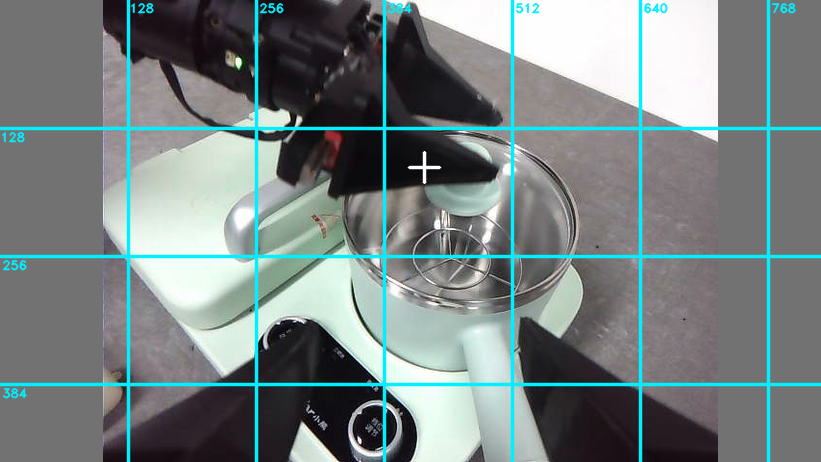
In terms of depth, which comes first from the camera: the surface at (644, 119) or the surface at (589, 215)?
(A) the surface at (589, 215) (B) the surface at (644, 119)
A

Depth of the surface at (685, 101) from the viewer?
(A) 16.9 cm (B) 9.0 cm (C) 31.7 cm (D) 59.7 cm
D

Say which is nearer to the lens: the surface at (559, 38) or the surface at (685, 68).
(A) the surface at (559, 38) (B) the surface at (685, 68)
B

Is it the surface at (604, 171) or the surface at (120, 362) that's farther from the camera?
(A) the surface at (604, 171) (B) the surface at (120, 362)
A

